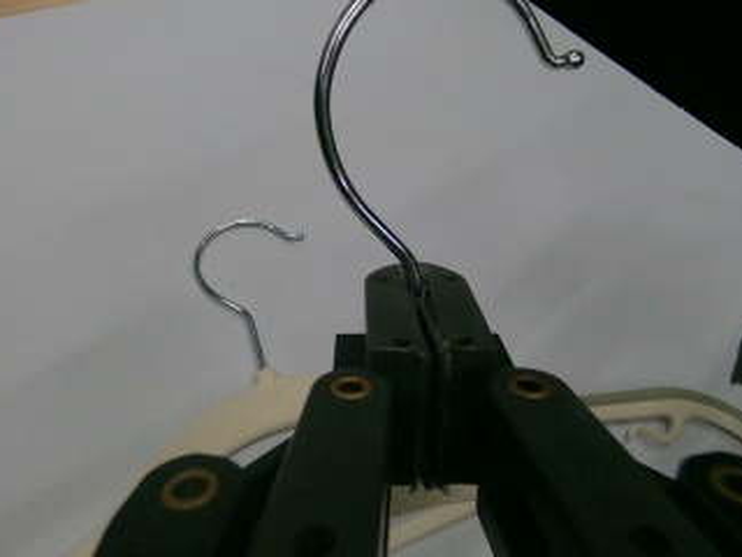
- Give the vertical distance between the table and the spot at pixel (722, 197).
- Approx. 0 mm.
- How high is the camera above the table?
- Approx. 190 mm.
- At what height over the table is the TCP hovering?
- Approx. 96 mm.
